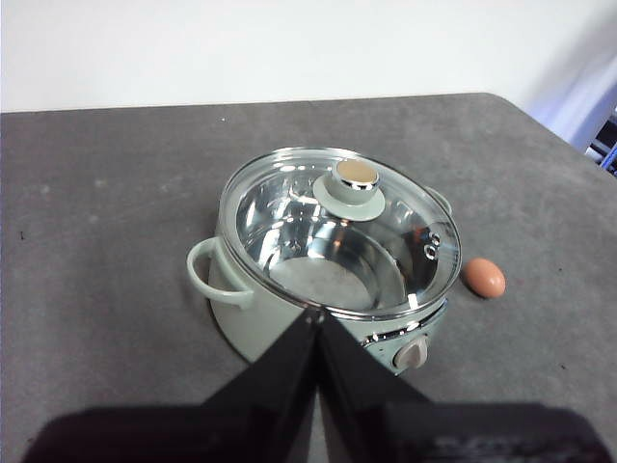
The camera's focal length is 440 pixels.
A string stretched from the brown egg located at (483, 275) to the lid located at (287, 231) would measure 26.0 cm.
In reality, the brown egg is 5.8 cm wide.
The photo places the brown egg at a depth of 56.7 cm.
